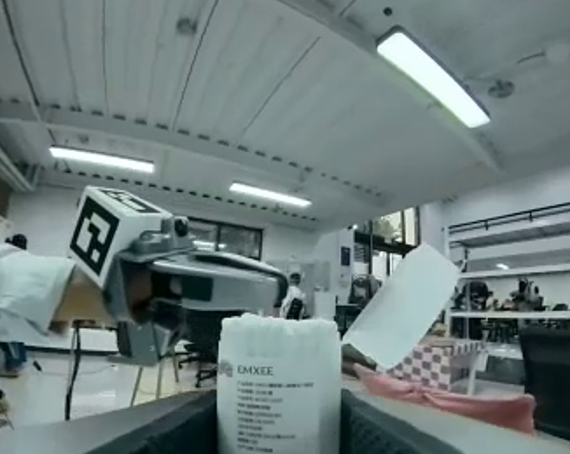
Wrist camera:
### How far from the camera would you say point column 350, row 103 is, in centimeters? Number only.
261.4

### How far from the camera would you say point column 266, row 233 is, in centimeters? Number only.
603.8

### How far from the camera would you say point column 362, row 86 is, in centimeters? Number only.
235.8

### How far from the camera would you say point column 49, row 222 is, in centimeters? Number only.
404.9

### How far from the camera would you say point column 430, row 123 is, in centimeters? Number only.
270.6

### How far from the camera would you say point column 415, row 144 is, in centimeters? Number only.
313.6

